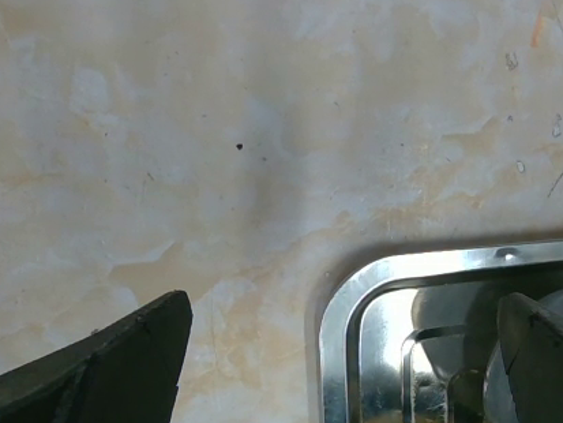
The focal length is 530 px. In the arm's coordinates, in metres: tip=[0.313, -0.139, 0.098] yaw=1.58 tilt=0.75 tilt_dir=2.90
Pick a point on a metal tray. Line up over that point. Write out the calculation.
Metal tray: pixel (408, 334)
Going straight down, the gripper lands at: (303, 256)
Error right in the picture ≈ 0.049 m
Error up in the picture ≈ -0.040 m
Picture right, in the arm's axes = (cos(yaw), sin(yaw)) = (cos(1.58), sin(1.58)) = (-0.009, 1.000)
Picture up, in the arm's axes = (-sin(yaw), cos(yaw)) = (-1.000, -0.009)
Move = error right × picture right + error up × picture up = 0.049 × (-0.009, 1.000) + (-0.040) × (-1.000, -0.009) = (0.040, 0.049) m
Target = tip + move = (0.313, -0.139) + (0.040, 0.049) = (0.353, -0.090) m
Length of the move = √(0.040² + 0.049²) = 0.063 m
Lined up already (within 0.02 m)? 0.063 ≥ 0.02, so no
